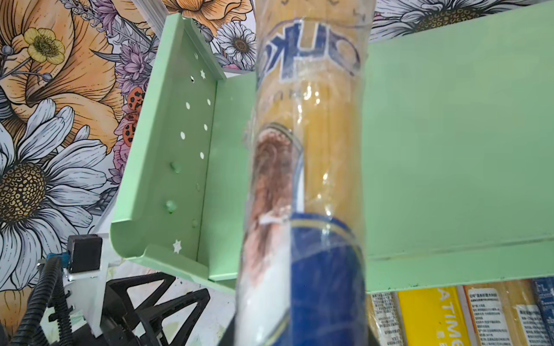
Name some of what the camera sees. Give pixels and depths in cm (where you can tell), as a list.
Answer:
- mint-green shelf [518,135]: 19.7 cm
- clear pasta bag [307,99]

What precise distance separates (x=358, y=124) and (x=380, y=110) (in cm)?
18.2

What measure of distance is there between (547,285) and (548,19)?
29.0cm

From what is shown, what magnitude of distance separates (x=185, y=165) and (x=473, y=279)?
1.005 feet

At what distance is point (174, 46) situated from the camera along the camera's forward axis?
0.739 ft

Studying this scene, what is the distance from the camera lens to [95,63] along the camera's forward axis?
2.054 ft

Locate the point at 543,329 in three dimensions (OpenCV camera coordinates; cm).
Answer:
(32.4, 17.8, 33.6)

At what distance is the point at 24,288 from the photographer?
612 mm

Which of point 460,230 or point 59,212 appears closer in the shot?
point 460,230

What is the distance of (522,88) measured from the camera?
8.31 inches

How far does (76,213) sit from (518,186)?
0.770 metres

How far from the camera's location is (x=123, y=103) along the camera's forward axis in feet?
2.300

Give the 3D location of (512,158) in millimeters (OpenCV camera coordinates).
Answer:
(166, -9, 191)

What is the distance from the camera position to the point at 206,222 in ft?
0.803

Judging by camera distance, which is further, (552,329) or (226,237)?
(552,329)

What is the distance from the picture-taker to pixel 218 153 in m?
0.275

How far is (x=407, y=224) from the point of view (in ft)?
0.635

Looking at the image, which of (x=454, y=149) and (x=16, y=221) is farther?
(x=16, y=221)
